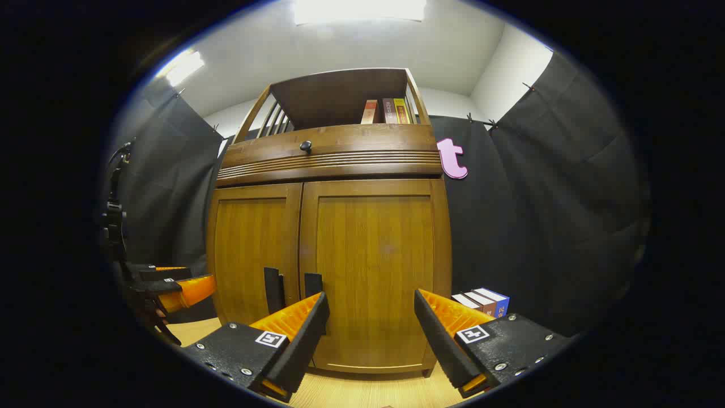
How far from the camera would you say the surface at [480, 167] is? Use a full sentence.
The surface at [480, 167] lies at roughly 89.3 centimetres from the camera.
distance from the surface at [245, 105] to the surface at [480, 167]? Use a full sentence.
The estimated distance from the surface at [480, 167] to the surface at [245, 105] is 238.4 centimetres.
Range to the surface at [474, 241]? Use a full sentence.
The surface at [474, 241] sits 79.2 centimetres from the camera.
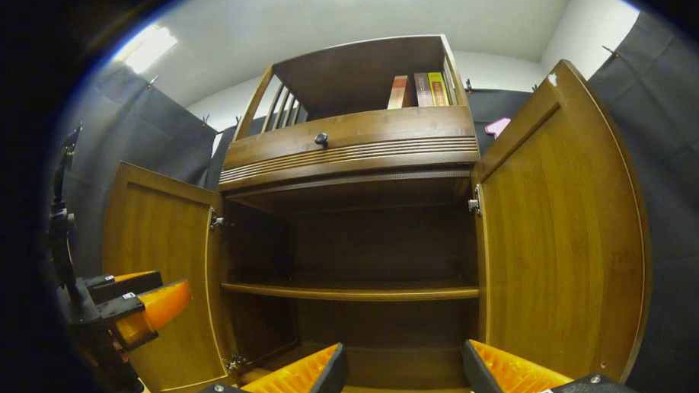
How far from the camera would you say the surface at [352, 219] is? Use a full sentence.
The surface at [352, 219] lies at roughly 78.8 centimetres from the camera.
distance from the surface at [572, 212] to the surface at [492, 186]? Use a full sentence.
The estimated distance from the surface at [492, 186] to the surface at [572, 212] is 18.5 centimetres.
Range to the surface at [249, 365]? Use a full sentence.
The surface at [249, 365] sits 46.5 centimetres from the camera.
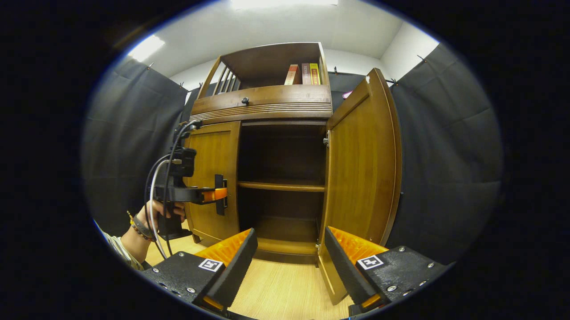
How far from the camera would you say the surface at [211, 206] is? Use a full sentence.
The surface at [211, 206] lies at roughly 47.2 centimetres from the camera.
distance from the surface at [359, 99] to the surface at [211, 206]? Use a full sentence.
The estimated distance from the surface at [211, 206] to the surface at [359, 99] is 58.2 centimetres.
Range to the surface at [242, 64]? Use a full sentence.
The surface at [242, 64] sits 69.0 centimetres from the camera.
